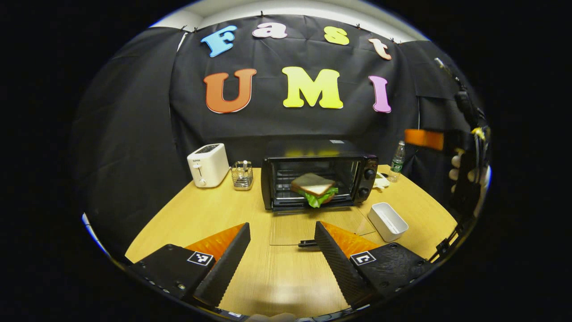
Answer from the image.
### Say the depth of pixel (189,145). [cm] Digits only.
75.6

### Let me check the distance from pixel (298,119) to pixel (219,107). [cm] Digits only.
45.6

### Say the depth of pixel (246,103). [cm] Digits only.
69.8

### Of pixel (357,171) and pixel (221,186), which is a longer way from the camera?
pixel (221,186)

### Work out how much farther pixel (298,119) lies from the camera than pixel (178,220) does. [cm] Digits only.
40.2

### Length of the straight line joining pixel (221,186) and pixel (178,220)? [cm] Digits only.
26.5

